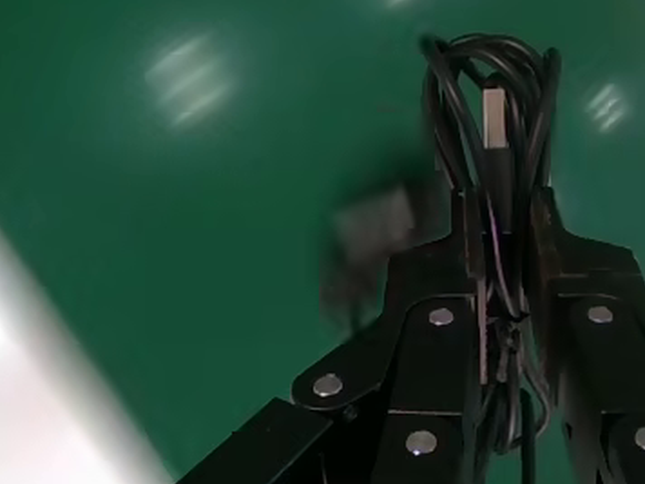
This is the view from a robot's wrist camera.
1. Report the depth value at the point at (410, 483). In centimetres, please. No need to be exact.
Around 8 centimetres.
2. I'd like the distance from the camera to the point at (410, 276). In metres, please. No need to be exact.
Around 0.13 metres.
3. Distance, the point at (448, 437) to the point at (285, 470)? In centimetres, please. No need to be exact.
Around 2 centimetres.
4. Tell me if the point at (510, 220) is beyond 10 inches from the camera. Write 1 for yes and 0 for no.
0
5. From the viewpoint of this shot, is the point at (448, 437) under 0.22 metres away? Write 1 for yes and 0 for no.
1
